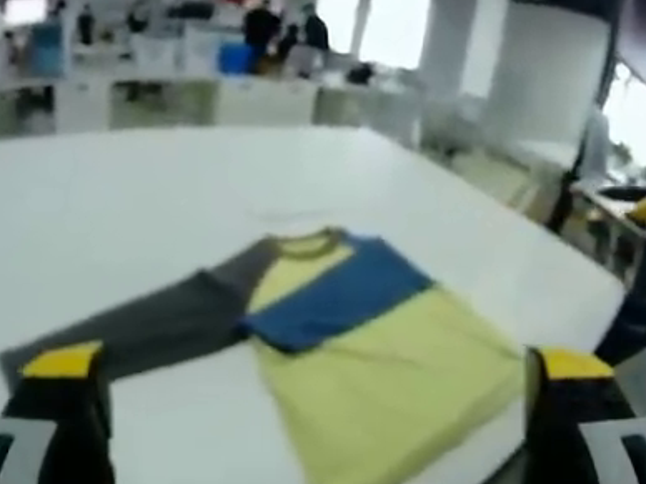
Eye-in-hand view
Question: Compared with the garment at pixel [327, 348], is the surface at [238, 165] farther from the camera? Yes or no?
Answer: yes

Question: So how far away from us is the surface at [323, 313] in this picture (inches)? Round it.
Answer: roughly 19 in

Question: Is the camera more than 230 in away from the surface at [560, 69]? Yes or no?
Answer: no

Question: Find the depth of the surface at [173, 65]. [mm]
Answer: roughly 2110 mm

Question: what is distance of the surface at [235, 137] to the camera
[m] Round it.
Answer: roughly 1.07 m

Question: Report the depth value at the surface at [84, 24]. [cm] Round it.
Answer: roughly 424 cm

